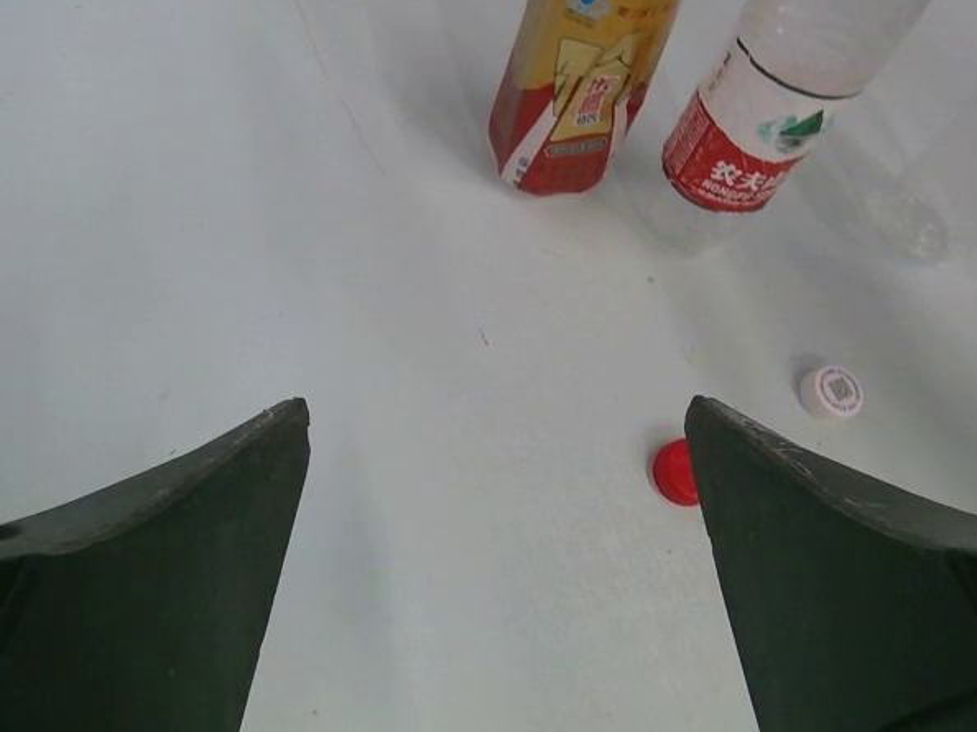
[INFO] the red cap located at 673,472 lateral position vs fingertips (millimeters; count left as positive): -81
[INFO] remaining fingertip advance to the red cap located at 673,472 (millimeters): 64
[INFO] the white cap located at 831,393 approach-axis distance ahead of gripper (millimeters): 112
